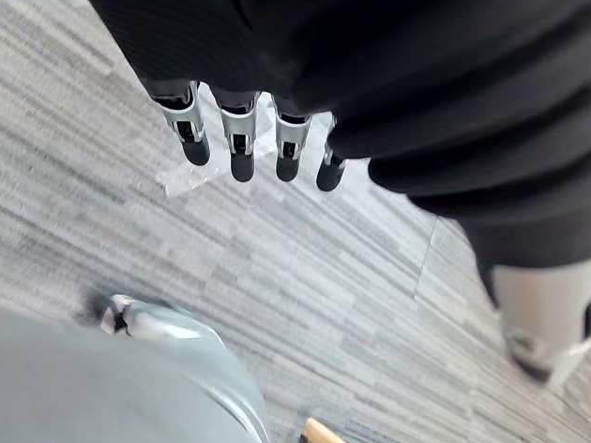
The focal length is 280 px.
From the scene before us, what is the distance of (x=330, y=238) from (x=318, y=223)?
0.175 ft

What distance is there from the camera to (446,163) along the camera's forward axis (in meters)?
0.07

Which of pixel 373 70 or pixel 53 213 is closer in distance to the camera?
pixel 373 70

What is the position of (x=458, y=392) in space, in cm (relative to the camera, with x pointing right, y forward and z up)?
(51.2, 85.7, -53.8)

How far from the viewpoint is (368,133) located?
0.07 metres

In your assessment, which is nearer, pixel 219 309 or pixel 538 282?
pixel 538 282

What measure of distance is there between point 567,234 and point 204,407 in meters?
0.17

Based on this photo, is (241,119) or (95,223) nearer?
(241,119)

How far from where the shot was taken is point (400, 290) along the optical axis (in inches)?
32.84

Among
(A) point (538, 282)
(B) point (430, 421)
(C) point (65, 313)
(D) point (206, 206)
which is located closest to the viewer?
(A) point (538, 282)

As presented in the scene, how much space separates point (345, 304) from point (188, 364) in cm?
59.7

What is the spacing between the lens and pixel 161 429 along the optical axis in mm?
116

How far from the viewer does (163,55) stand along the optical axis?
2.93 inches

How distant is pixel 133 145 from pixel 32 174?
0.17 metres

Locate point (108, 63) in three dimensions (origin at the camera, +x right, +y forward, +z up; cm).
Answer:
(-37.3, 58.8, 31.5)

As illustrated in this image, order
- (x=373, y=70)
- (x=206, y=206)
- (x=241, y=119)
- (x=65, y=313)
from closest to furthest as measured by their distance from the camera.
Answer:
(x=373, y=70)
(x=241, y=119)
(x=65, y=313)
(x=206, y=206)

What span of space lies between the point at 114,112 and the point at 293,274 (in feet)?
1.65

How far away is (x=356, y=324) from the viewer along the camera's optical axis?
74.1cm

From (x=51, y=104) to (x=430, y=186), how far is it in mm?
689

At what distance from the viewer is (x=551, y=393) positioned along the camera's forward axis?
1.09 m

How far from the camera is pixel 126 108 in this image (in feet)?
1.93

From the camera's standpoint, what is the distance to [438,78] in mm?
59

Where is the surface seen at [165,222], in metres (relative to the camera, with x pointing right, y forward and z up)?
(-0.261, 0.582, -0.004)
